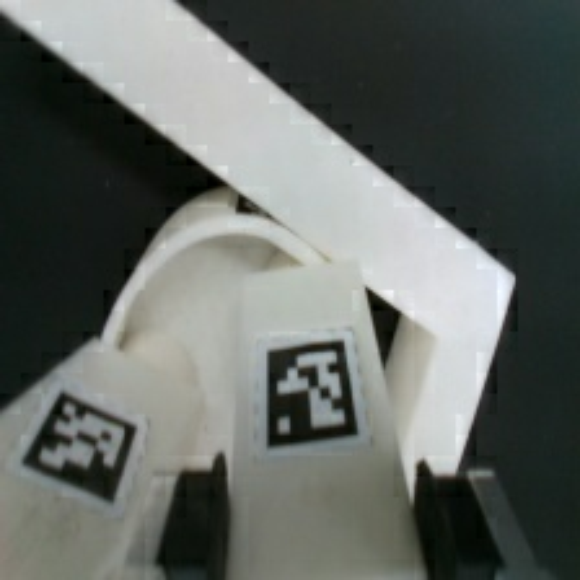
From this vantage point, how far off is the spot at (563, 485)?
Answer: 18.3 cm.
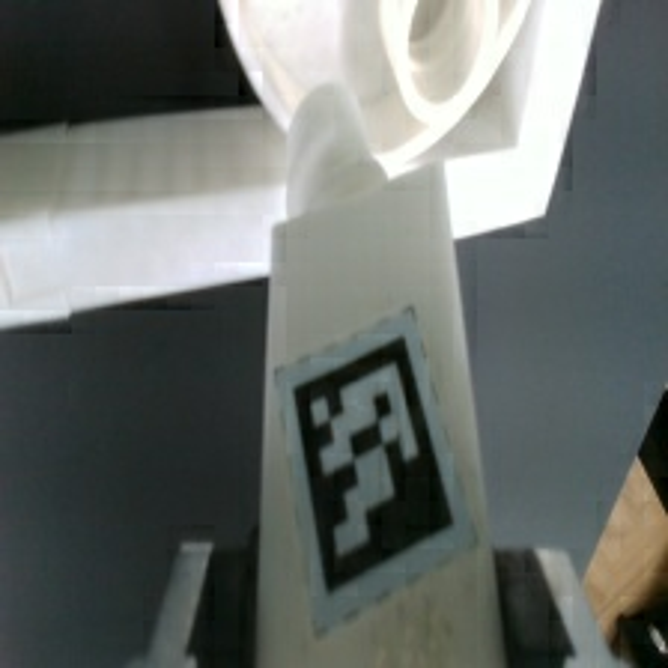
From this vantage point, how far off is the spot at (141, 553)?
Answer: 24.3 cm.
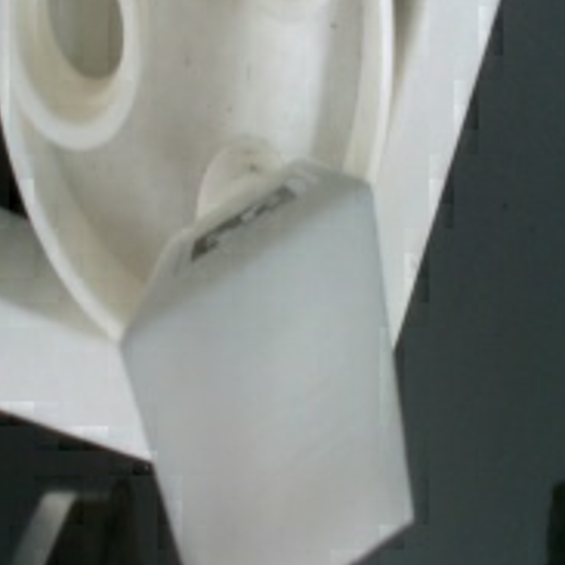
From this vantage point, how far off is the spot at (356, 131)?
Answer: 15.4 cm.
